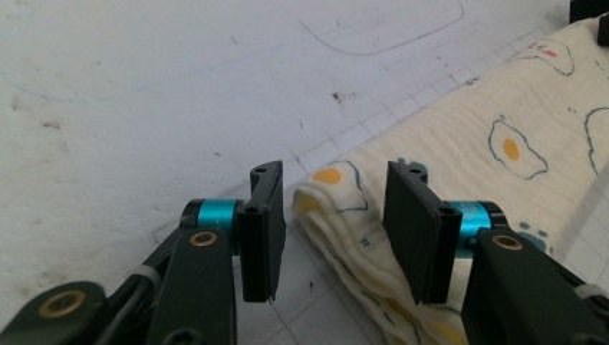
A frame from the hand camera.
> Along the viewing direction, how far away is the spot at (400, 112)? A rough figure will do.
16 centimetres
> Along the viewing direction, how far away is the spot at (537, 66)? A rough figure will do.
18 centimetres
> Along the viewing direction, how far away is the spot at (537, 319)? A rough figure will do.
5 centimetres
> Along the viewing direction, how far away is the spot at (355, 237)? A rough figure will do.
9 centimetres
> Along the viewing direction, how far away is the spot at (292, 212)? A rough figure will do.
11 centimetres
> Along the viewing direction, how far away is the spot at (382, 256)? A rough figure will do.
9 centimetres
> In three-dimensional space, how far apart are the spot at (250, 315) and the spot at (292, 212)? A rough figure will do.
4 centimetres
